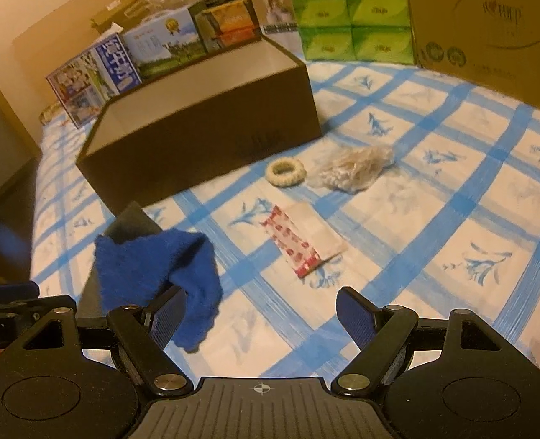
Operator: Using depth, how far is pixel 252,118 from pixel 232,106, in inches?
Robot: approximately 1.3 inches
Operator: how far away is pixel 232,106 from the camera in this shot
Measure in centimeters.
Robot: approximately 37.6 centimeters
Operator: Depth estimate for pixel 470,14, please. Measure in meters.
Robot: approximately 0.347 meters
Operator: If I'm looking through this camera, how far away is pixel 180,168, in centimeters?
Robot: approximately 41.7 centimeters
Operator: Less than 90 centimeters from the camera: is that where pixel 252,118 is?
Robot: yes
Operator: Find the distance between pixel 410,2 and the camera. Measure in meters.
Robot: approximately 0.432 meters
